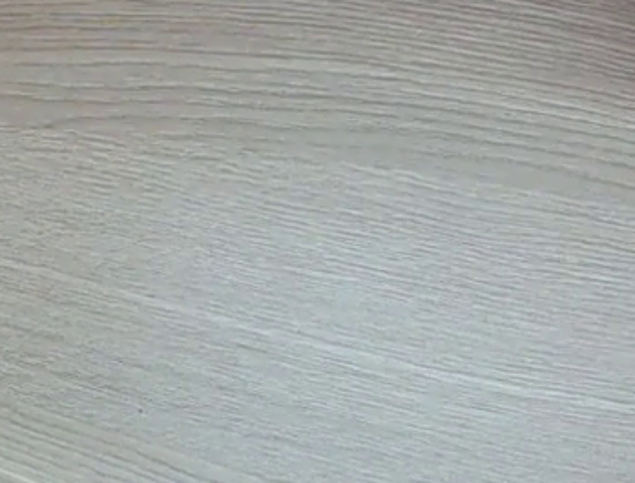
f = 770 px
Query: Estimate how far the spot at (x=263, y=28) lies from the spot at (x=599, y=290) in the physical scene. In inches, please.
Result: 3.9 in.
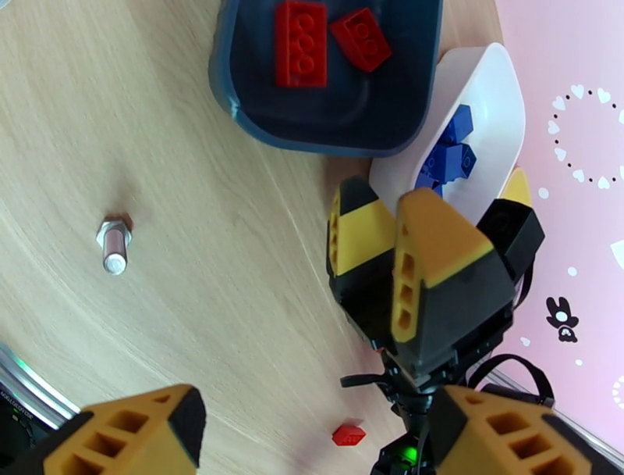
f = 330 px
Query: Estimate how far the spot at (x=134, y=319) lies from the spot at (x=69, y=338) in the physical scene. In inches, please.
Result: 2.5 in.
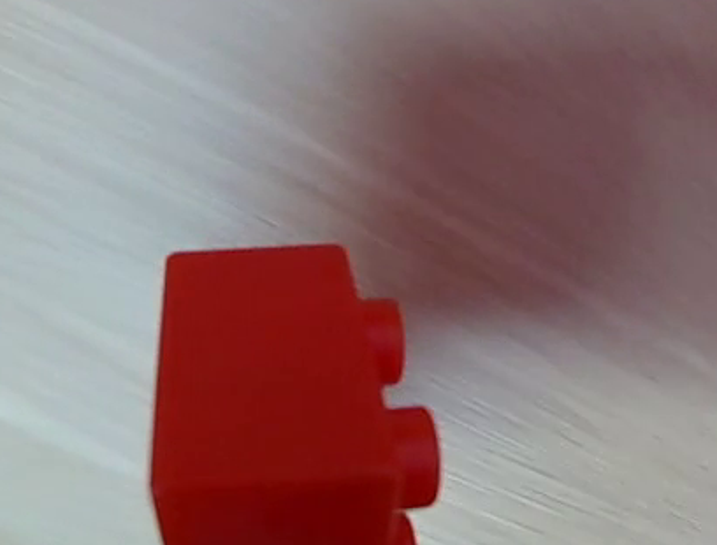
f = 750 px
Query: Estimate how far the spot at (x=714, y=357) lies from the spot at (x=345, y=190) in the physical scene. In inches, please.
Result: 2.7 in.
